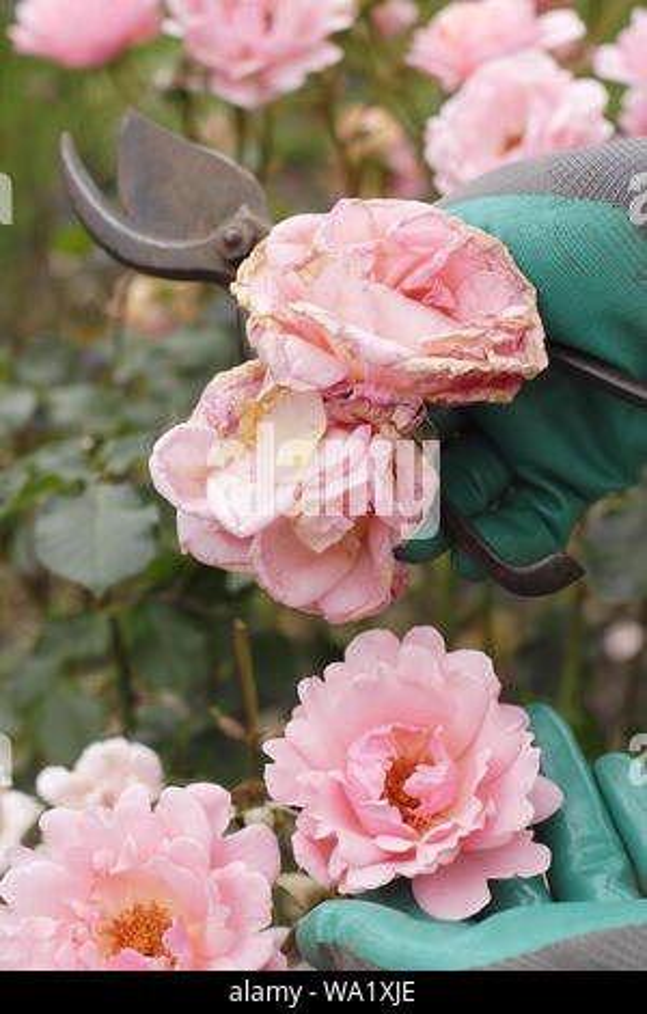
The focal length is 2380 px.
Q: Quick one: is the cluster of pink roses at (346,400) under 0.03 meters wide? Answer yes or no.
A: no
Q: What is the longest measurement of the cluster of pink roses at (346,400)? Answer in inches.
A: 3.9
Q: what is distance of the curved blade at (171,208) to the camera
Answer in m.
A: 0.667
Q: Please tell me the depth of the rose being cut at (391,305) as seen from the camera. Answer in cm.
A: 57.0
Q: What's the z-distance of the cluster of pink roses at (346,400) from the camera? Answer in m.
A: 0.570
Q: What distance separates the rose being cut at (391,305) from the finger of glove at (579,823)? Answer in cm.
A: 14.4
